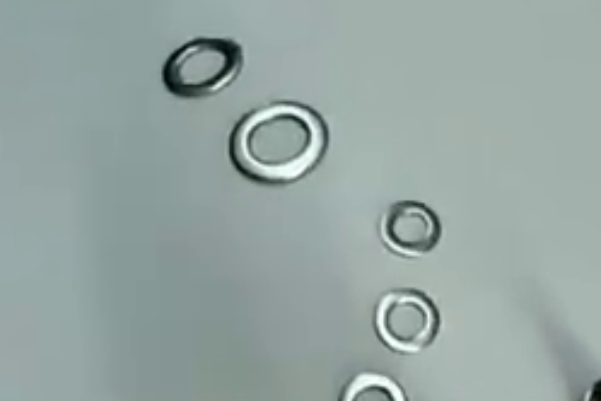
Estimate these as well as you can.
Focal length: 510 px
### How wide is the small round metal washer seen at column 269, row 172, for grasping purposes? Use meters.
roughly 0.035 meters

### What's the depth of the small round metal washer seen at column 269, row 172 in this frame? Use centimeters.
I'd say 18.0 centimeters.

